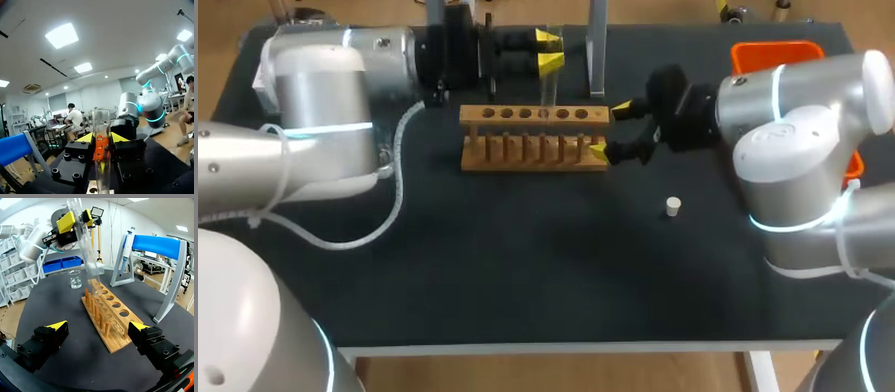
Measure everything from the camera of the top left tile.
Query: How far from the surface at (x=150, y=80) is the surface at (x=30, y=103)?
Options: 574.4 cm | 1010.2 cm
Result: 574.4 cm
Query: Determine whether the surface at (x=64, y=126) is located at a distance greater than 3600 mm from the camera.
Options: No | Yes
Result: No
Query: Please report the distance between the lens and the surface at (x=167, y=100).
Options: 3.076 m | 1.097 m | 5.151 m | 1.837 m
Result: 3.076 m
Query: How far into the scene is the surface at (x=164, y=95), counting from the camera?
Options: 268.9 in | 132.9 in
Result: 132.9 in
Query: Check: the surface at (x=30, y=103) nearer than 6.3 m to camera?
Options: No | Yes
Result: Yes
